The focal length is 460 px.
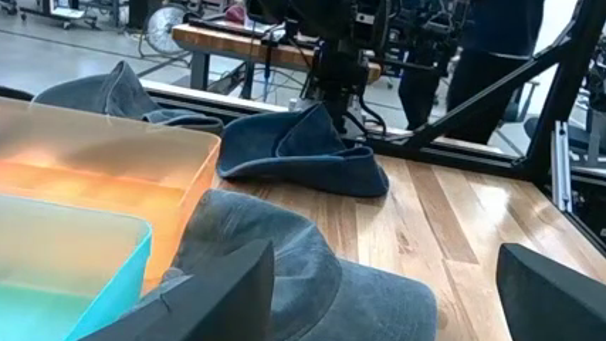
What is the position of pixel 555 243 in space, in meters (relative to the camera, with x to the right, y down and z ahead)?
(0.323, 0.093, 0.553)

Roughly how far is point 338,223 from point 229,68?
1875 millimetres

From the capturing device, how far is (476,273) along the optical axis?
0.460m

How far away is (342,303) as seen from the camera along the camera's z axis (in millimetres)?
312

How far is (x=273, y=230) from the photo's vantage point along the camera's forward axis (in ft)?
1.201

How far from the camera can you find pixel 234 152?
2.064 ft

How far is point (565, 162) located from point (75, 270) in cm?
69.7

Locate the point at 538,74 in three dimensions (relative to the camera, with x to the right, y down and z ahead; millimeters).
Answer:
(377, -154, 702)

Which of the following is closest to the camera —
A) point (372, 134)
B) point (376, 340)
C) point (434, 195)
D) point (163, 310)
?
point (163, 310)

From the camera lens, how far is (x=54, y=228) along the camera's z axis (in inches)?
13.28

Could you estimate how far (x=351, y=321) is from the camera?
0.305 metres

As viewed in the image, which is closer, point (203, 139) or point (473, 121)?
point (203, 139)

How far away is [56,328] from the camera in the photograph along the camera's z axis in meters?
0.320

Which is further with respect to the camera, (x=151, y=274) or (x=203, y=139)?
(x=203, y=139)

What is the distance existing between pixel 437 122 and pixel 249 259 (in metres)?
0.715

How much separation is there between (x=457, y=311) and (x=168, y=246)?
0.253 m

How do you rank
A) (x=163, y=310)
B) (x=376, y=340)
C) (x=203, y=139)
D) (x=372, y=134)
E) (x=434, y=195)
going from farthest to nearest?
(x=372, y=134) → (x=434, y=195) → (x=203, y=139) → (x=376, y=340) → (x=163, y=310)

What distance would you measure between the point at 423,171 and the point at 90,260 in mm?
517

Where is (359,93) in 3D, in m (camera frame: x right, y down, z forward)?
(0.093, -0.124, 0.739)

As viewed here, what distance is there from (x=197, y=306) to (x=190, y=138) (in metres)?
0.446

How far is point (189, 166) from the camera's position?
517 millimetres

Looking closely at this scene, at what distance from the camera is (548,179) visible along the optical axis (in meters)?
0.751

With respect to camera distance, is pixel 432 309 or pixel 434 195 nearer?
pixel 432 309
